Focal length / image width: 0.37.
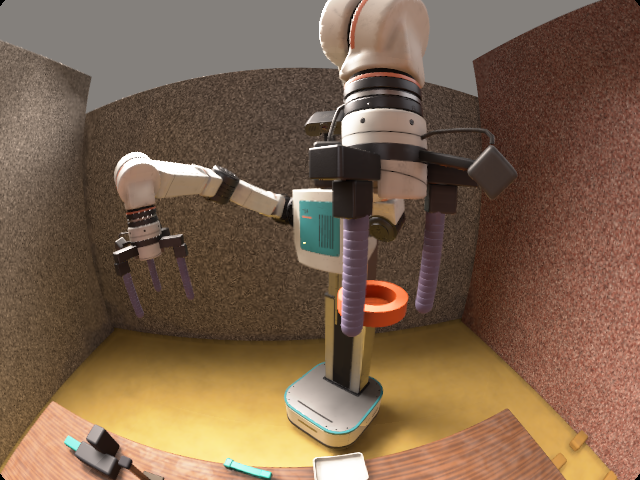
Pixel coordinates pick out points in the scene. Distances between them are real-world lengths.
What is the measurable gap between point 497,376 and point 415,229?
4.912 feet

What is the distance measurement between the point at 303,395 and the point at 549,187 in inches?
84.66

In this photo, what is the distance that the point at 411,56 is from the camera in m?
0.126

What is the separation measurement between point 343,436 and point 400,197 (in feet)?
4.254

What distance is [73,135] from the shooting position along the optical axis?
1.226 metres

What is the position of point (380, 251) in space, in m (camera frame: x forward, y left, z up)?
(1.988, -0.515, -0.098)

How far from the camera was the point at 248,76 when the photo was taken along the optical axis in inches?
60.72

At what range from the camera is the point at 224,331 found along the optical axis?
2.026 metres

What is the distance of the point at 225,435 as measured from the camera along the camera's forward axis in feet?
3.431

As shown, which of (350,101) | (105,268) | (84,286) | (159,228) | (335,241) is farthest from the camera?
(105,268)

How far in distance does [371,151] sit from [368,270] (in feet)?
2.949

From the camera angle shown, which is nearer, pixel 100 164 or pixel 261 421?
pixel 261 421

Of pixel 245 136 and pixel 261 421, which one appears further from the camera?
pixel 245 136

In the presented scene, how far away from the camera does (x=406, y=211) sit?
75.96 inches

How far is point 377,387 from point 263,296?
1.194 m

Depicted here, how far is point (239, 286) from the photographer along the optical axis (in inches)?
76.24

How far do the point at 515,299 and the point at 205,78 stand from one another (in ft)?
10.348

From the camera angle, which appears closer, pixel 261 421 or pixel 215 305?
pixel 261 421

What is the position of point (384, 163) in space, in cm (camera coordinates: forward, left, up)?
(14.8, -4.2, 5.0)

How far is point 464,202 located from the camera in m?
1.967

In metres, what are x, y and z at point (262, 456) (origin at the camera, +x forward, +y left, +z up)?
(0.936, 0.327, -1.233)

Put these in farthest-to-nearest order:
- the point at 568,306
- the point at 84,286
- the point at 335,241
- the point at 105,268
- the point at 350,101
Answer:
1. the point at 105,268
2. the point at 84,286
3. the point at 568,306
4. the point at 335,241
5. the point at 350,101

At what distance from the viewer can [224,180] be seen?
2.235 ft
